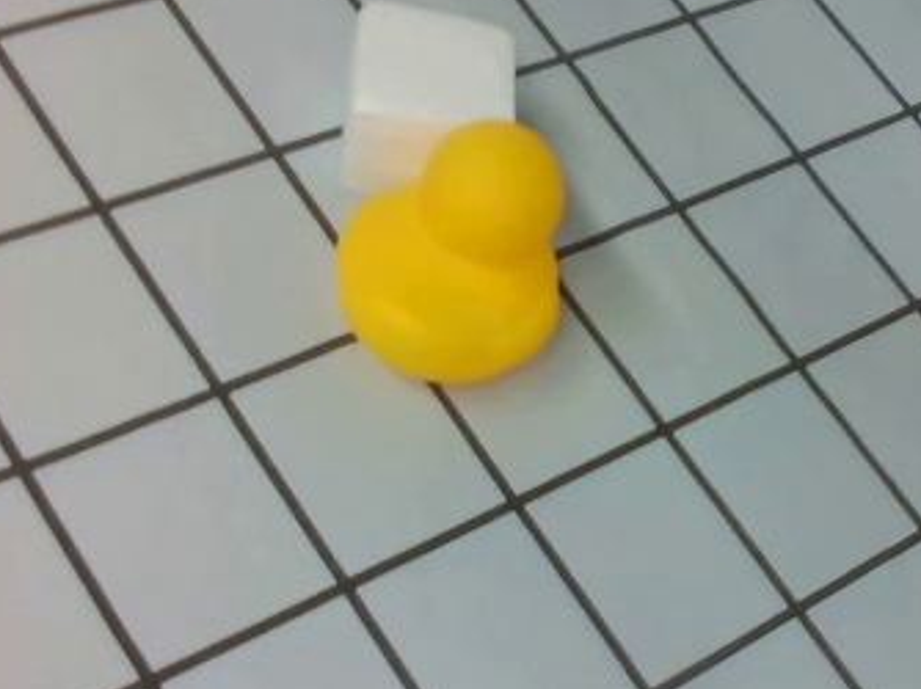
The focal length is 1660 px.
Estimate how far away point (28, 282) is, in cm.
33.1
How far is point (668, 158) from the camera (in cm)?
39.9
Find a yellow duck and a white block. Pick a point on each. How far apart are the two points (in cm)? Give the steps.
Yellow duck: pixel (445, 257), depth ≈ 33.4 cm
White block: pixel (434, 73), depth ≈ 35.4 cm
Difference in the image plane ≈ 4.1 cm
Depth difference = 35.4 − 33.4 = 2.0 cm
Distance = √(difference in the image plane² + depth difference²) = √(4.1² + 2.0²) = 4.6 cm
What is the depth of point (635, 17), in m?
0.42
